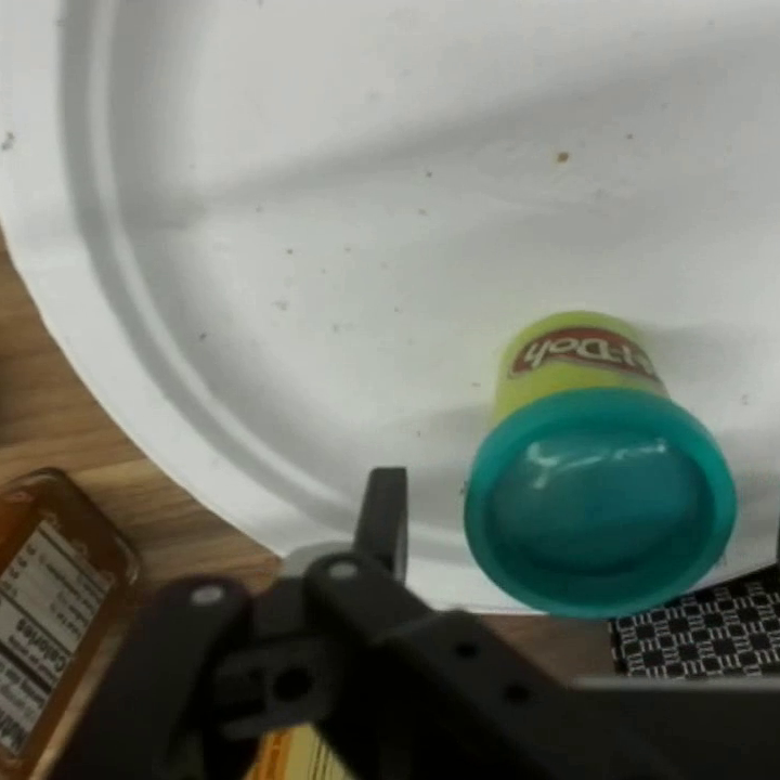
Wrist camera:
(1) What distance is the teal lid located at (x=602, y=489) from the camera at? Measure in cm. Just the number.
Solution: 14.8
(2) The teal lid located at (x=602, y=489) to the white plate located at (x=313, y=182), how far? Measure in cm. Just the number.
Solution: 8.9
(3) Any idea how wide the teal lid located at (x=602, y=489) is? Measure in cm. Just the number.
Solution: 4.9
